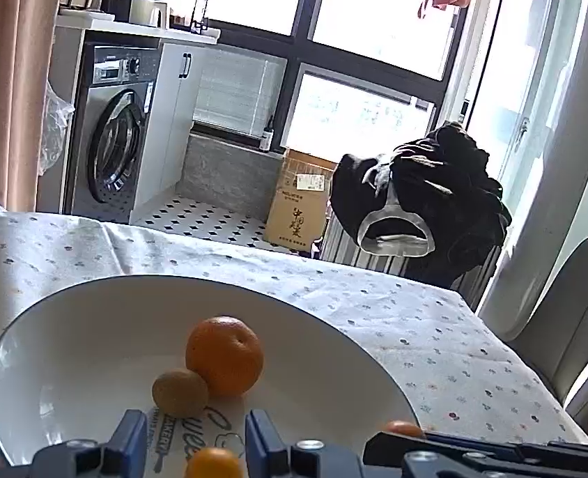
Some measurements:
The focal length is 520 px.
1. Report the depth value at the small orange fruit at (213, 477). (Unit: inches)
7.6 inches
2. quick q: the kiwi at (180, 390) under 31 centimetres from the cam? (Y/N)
Y
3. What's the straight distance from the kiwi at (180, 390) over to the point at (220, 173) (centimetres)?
263.6 centimetres
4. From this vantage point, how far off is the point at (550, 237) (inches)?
46.9 inches
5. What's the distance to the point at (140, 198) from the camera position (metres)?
2.285 metres
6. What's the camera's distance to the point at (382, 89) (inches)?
106.2 inches
